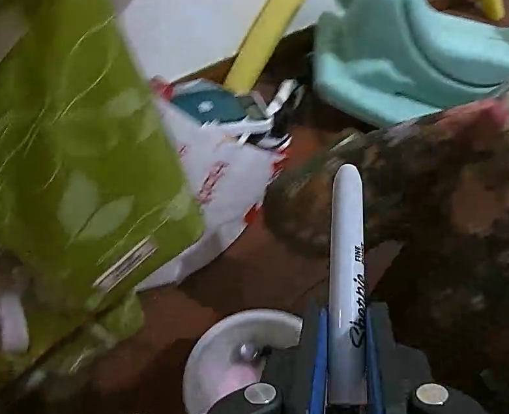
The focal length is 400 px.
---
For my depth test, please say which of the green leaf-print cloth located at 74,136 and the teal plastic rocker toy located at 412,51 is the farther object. Farther: the teal plastic rocker toy
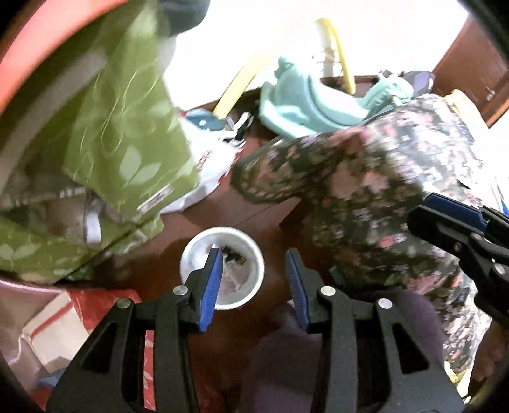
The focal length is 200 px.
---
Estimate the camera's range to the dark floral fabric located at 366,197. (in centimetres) Maybe 24.6 cm.
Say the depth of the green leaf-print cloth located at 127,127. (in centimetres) Roughly 14.3 cm.
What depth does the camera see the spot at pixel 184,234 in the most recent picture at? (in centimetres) 61.3 cm, roughly.
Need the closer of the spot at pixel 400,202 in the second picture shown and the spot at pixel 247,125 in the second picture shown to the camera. The spot at pixel 400,202 in the second picture shown is in front.
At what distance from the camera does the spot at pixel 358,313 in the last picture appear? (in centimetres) The camera is 6.4 cm from the spot at pixel 358,313 in the last picture.
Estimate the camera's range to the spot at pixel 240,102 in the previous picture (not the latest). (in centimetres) Around 80.3 cm.
